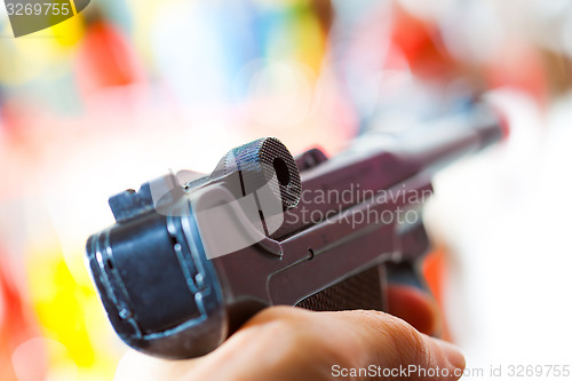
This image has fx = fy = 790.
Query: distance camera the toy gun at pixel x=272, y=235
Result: 28.4 cm.
